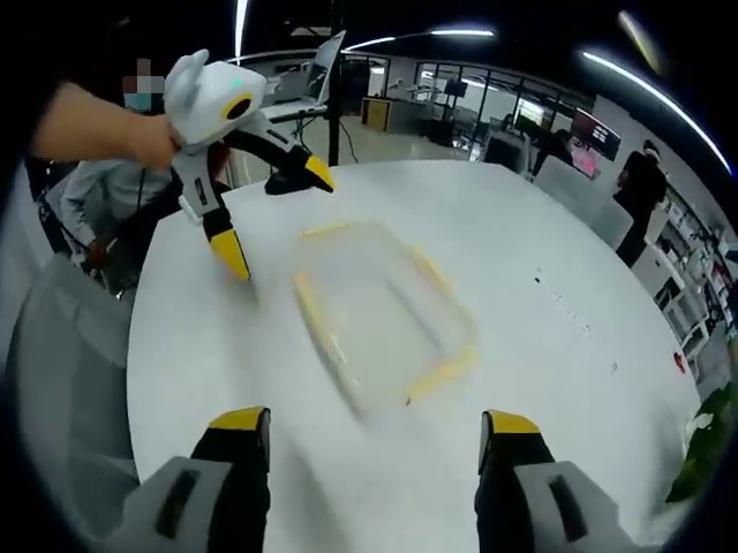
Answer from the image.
> depth of the spot at pixel x=198, y=230
13.5 in from the camera.
> Quick one: depth of the spot at pixel x=416, y=371?
I'd say 8.7 in.
> I need to know which of the spot at pixel x=424, y=99 and the spot at pixel x=332, y=370 is farther from the camera.
The spot at pixel x=424, y=99, by depth.
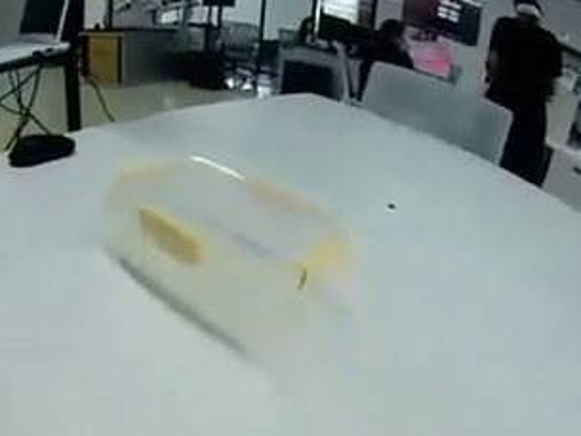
> depth of the spot at pixel x=408, y=292
14.4 in from the camera.
> Quick one: depth of the spot at pixel x=397, y=143?
I'd say 34.0 in.
> I need to know which of the spot at pixel x=345, y=107 and the spot at pixel x=180, y=294 is farther from the camera.
The spot at pixel x=345, y=107, by depth.
